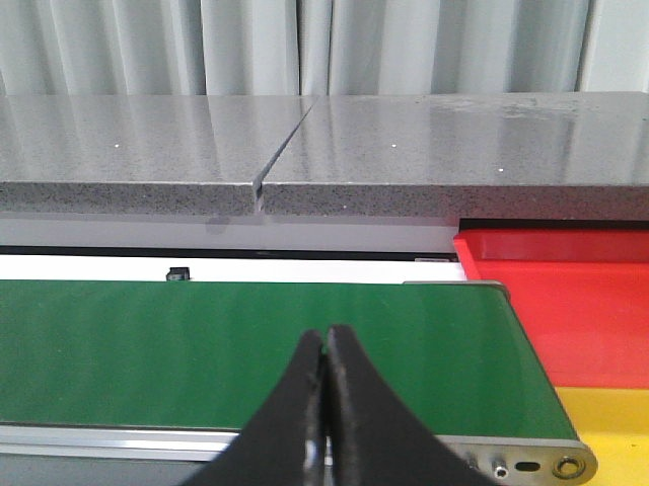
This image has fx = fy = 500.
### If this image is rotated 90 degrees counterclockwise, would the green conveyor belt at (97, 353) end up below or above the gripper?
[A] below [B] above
A

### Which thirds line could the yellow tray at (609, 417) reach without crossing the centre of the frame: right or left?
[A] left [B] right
B

